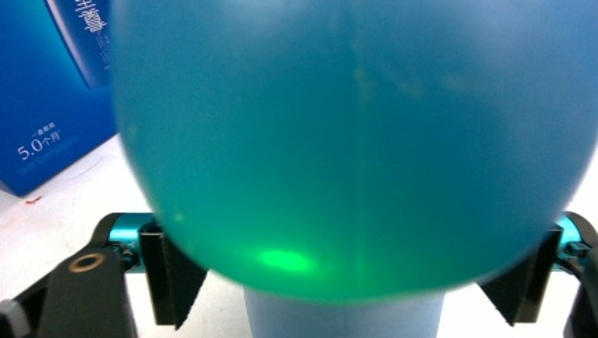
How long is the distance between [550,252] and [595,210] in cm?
17.6

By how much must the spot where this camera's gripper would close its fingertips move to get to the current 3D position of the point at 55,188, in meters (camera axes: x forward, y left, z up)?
(0.136, 0.207, -0.009)

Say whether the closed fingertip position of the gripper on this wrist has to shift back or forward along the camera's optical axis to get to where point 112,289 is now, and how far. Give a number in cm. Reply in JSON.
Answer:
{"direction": "back", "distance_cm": 5.8}

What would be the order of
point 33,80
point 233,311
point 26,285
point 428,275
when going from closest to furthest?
1. point 428,275
2. point 233,311
3. point 26,285
4. point 33,80

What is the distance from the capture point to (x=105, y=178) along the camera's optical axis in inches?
9.93

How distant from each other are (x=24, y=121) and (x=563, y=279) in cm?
36.8

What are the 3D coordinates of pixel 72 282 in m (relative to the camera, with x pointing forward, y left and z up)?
(0.056, 0.042, -0.021)

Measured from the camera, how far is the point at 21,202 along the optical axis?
0.785ft

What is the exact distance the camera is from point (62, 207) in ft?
0.758

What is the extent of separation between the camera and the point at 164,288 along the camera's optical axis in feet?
0.250

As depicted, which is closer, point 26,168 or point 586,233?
point 586,233

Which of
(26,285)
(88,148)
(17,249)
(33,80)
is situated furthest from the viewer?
(88,148)

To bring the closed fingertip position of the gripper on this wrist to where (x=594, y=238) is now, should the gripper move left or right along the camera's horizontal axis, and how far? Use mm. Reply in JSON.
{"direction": "right", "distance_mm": 59}

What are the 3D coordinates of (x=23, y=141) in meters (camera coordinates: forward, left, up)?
(0.234, 0.212, 0.021)

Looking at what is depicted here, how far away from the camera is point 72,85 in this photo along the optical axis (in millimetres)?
255

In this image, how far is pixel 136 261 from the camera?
0.073 meters

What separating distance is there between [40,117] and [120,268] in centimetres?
25.4

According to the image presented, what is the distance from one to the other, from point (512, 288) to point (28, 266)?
0.255m

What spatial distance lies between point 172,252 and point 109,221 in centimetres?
1.9

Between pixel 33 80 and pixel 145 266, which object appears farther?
pixel 33 80

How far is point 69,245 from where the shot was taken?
0.203m

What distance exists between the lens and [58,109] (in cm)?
25.0

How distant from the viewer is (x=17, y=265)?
19.5 centimetres

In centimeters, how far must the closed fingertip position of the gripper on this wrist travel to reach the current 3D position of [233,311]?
9.6

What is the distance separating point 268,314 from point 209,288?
0.108 meters

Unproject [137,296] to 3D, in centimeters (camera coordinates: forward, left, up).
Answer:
(17.2, 9.1, -7.2)

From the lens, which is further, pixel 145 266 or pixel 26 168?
pixel 26 168
